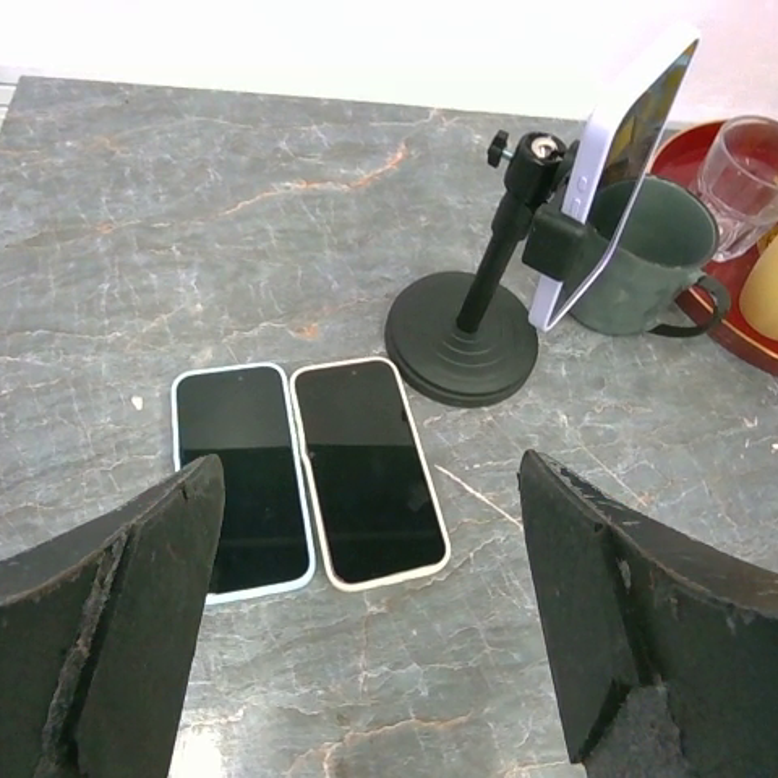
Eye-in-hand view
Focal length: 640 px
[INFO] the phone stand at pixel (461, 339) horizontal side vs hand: Right.
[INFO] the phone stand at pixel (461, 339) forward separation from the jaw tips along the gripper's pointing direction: 23 centimetres.
